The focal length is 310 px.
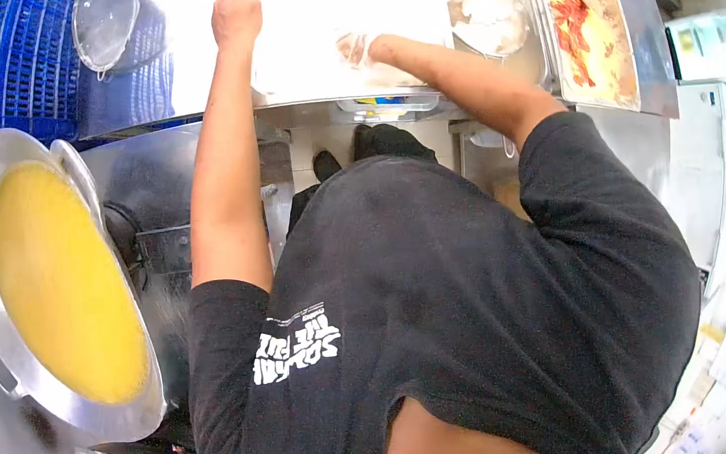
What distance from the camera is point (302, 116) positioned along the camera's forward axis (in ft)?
4.540

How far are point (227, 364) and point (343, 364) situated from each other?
0.089 m

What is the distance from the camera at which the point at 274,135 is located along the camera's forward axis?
131.9 centimetres

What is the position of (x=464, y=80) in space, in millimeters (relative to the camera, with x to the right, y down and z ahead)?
(119, -167, 314)

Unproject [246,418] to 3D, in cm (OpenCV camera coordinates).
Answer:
(-8.0, 13.8, 17.8)

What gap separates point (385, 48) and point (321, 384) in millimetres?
393

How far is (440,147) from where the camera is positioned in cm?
149.1

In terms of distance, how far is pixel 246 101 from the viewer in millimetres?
318

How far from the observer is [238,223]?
28.1 cm

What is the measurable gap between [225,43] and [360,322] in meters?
0.359

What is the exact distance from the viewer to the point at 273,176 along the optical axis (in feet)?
4.196

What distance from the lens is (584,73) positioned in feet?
1.771

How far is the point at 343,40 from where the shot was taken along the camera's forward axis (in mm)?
414

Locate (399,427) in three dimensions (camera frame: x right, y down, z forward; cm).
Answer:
(2.4, 12.7, 16.4)

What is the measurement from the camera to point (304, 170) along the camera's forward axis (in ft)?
4.335
